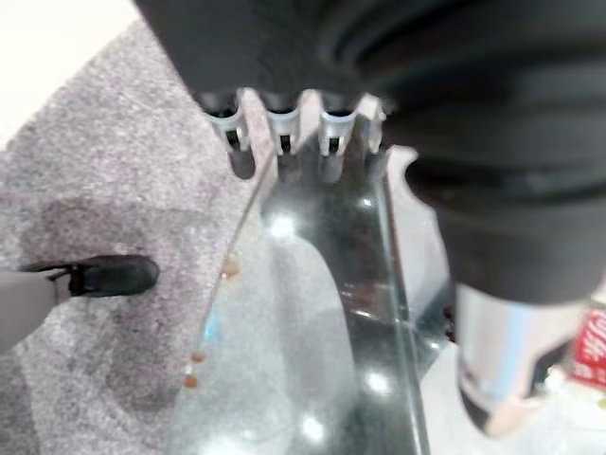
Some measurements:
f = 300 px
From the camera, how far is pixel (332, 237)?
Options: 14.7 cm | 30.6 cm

30.6 cm

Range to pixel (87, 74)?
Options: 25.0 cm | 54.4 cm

54.4 cm

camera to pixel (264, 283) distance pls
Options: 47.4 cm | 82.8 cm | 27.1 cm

27.1 cm

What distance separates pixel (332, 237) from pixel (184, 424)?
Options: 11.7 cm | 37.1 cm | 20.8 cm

20.8 cm

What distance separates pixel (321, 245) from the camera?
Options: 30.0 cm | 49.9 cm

30.0 cm

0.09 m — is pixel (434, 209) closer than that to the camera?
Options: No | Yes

Yes

